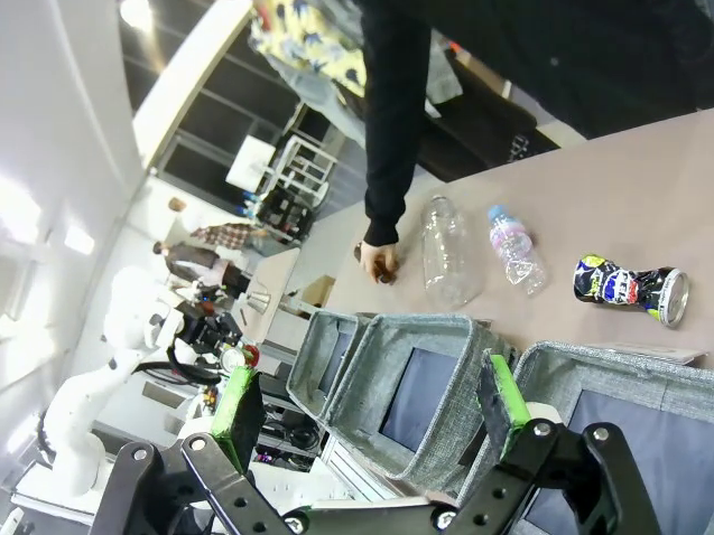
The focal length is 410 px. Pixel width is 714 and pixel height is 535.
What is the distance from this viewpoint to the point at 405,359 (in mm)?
715

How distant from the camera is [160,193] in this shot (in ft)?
17.041

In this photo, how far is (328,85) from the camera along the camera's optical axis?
127.5 centimetres

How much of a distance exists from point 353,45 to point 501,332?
0.911 meters

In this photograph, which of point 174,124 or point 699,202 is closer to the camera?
point 699,202

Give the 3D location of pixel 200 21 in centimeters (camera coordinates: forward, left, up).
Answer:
(465.0, 216.3, 340.9)

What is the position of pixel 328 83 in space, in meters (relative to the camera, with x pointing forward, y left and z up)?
(1.261, 0.093, 0.611)

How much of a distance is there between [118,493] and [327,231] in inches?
172.60

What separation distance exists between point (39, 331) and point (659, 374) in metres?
4.498

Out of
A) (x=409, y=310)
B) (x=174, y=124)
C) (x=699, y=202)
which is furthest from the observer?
(x=174, y=124)

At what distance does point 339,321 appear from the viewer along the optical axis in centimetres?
102.4

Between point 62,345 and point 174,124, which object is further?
point 174,124

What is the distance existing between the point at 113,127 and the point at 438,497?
168.04 inches

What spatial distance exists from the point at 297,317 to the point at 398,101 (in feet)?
9.753

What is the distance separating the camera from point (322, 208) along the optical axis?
5058 millimetres

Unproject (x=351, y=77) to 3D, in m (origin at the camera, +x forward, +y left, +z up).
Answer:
(1.111, 0.016, 0.556)

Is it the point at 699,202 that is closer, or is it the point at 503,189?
the point at 699,202

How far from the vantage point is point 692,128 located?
36.4cm

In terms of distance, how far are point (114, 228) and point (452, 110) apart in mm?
4919

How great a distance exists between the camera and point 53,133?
92.36 inches

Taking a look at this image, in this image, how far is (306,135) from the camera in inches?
221.10

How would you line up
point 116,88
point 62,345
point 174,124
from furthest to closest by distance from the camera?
point 174,124 → point 62,345 → point 116,88

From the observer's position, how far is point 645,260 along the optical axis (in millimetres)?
384
